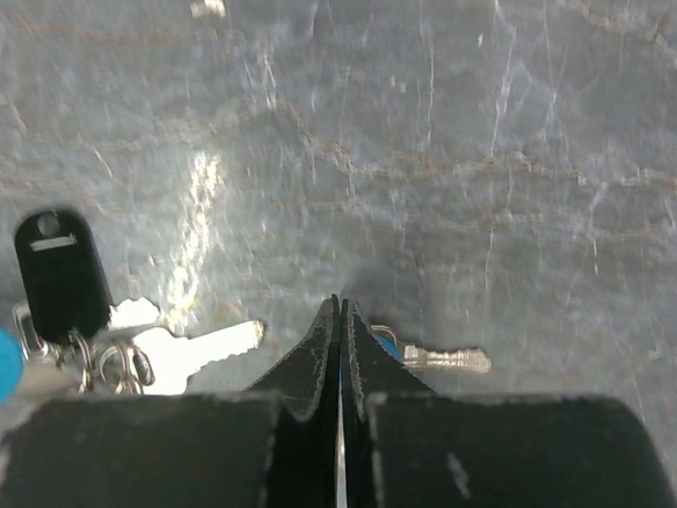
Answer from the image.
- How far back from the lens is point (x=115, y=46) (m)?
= 0.151
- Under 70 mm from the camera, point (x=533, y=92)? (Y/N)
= N
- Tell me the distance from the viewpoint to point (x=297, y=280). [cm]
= 15.9
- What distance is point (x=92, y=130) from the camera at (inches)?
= 6.1
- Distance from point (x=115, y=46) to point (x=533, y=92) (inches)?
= 5.5
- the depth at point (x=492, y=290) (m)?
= 0.156
